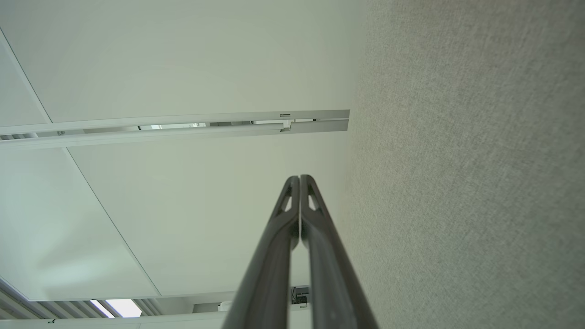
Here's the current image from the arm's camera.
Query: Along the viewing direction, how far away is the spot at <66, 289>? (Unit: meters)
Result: ~1.201m
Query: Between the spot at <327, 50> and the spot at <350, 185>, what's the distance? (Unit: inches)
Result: ~17.0in
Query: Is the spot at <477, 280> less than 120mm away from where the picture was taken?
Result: nope
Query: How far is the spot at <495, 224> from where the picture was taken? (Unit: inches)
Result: ~5.4in
